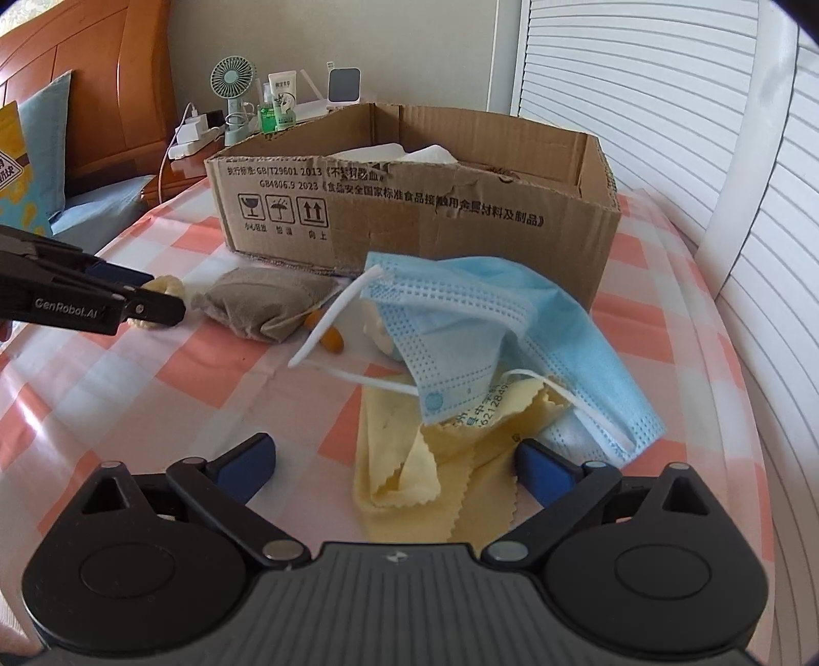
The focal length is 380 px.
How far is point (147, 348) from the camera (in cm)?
19.7
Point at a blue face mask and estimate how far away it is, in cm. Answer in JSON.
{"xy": [459, 320], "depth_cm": 13.4}
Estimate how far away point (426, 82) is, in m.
0.811
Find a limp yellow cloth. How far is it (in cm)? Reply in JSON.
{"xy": [442, 482], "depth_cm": 13.0}
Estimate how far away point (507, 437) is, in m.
0.141
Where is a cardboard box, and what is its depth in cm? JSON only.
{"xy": [530, 195], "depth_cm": 15.8}
